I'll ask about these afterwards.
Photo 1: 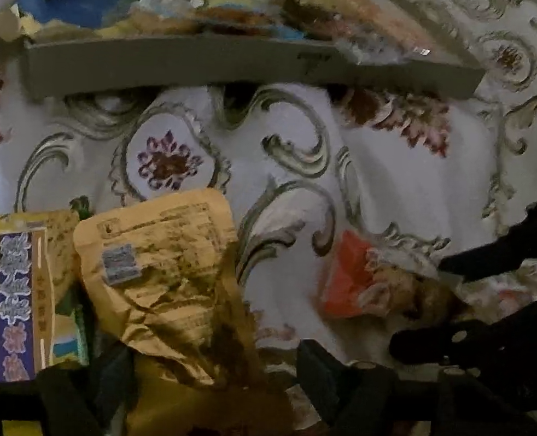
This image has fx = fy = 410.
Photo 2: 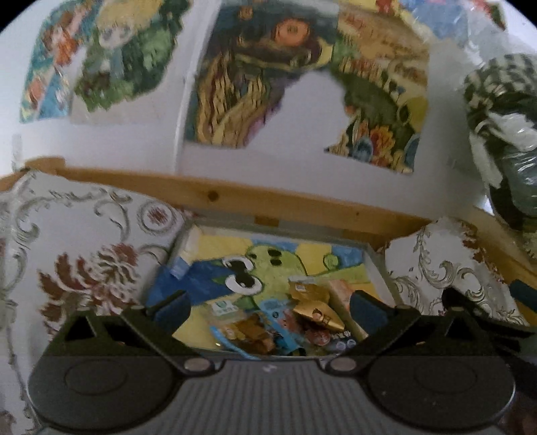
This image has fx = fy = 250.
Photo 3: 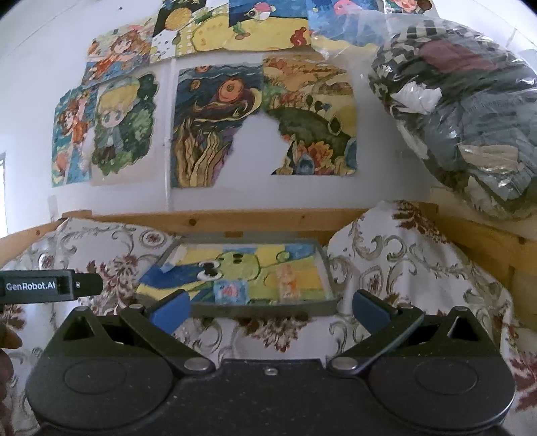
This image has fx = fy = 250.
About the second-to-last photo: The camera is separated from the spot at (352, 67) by 432 millimetres.
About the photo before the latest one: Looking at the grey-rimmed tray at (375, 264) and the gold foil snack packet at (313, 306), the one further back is the grey-rimmed tray.
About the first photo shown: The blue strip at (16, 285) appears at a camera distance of 141 millimetres.
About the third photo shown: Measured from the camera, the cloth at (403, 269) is 351 millimetres away.
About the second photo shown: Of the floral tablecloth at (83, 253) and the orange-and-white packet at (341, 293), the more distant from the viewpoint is the orange-and-white packet.
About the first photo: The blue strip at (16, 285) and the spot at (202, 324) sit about 81 millimetres from each other.
